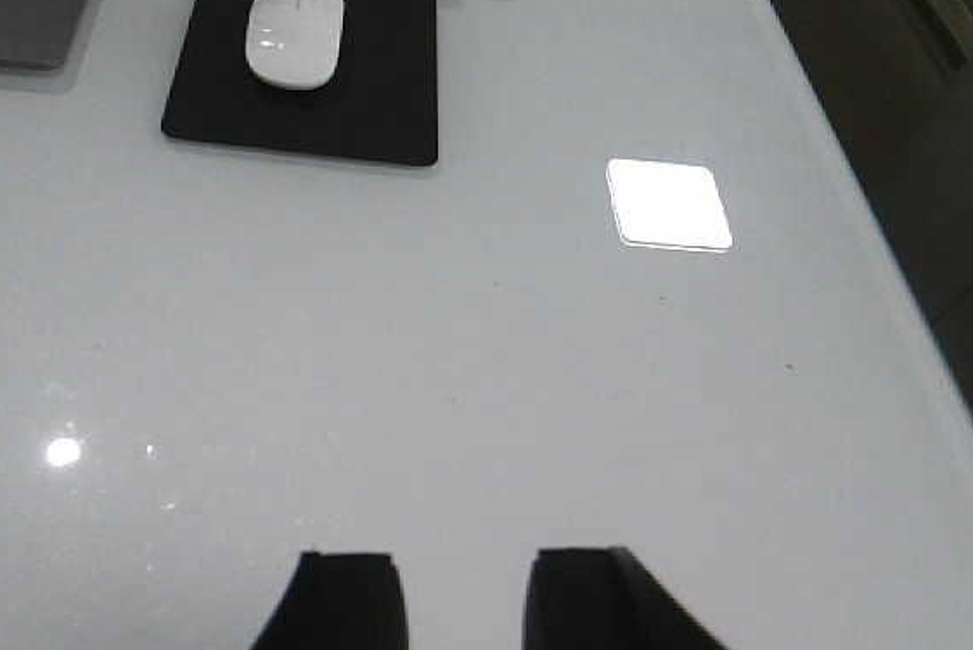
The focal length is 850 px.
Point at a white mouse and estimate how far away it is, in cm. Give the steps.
Location: (296, 23)
Edge pixels: (246, 39), (340, 39)
Apparent span = 340 - 246 = 94 px
Physical span ≈ 5.8 cm
Distance from the camera = focal length * physical span / apparent span = 850 * 5.8 / 94 = 52.4 cm
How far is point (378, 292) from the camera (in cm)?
45.6
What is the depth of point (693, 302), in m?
0.489
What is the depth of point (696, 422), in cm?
43.8
